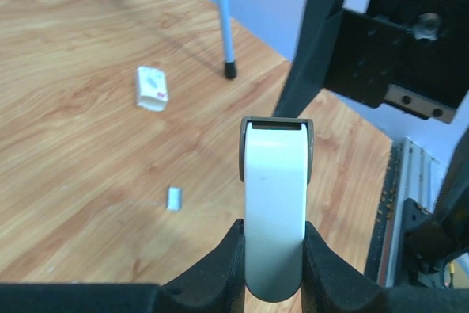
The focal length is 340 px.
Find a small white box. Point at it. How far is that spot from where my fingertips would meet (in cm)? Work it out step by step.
Where the fingertips would meet: at (275, 227), depth ≈ 14.9 cm
Small white box: at (151, 78), depth ≈ 40.2 cm
Forward = object depth − fingertip depth = 40.2 − 14.9 = 25.3 cm
Right of the fingertips ≈ -14.8 cm
Down from the fingertips ≈ -14.4 cm
Distance = √(forward² + right² + down²) = √(25.3² + (-14.8)² + (-14.4)²) = 32.7 cm
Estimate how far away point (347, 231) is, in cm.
44.1
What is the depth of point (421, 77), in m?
0.200
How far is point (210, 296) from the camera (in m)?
0.068
